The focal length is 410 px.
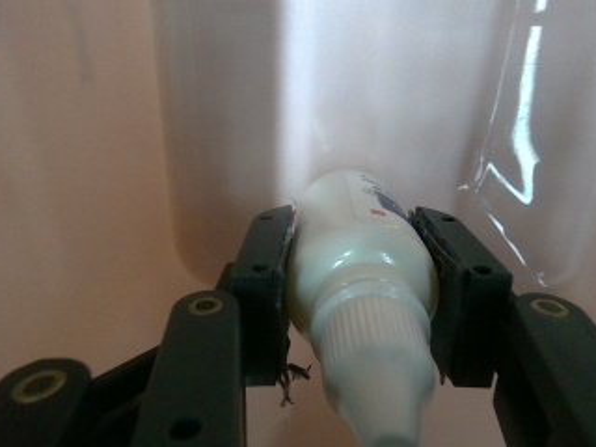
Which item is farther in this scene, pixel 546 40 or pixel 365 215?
pixel 546 40

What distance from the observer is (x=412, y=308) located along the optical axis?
0.232 ft

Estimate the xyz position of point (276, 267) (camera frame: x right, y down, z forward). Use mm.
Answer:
(-4, 8, 78)

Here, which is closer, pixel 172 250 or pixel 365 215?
pixel 365 215

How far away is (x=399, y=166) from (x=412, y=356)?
0.078 m

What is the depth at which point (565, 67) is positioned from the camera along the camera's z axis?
11.2 centimetres

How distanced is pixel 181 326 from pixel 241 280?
0.014 meters

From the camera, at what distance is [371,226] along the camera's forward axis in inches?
3.17

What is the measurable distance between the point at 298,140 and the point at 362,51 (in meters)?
0.032

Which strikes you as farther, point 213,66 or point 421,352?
point 213,66

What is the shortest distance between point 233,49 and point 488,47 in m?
0.072

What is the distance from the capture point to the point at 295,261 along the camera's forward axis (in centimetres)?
8.3

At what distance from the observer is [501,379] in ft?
0.240

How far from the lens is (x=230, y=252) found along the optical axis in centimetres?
14.5

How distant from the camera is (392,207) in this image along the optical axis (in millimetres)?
90

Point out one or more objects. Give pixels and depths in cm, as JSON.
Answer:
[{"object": "small white squeeze bottle", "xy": [356, 243], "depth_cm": 7.9}]

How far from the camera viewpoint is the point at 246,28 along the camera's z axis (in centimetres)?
11.4

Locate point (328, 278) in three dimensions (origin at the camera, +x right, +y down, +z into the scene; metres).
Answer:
(0.006, 0.011, 0.077)
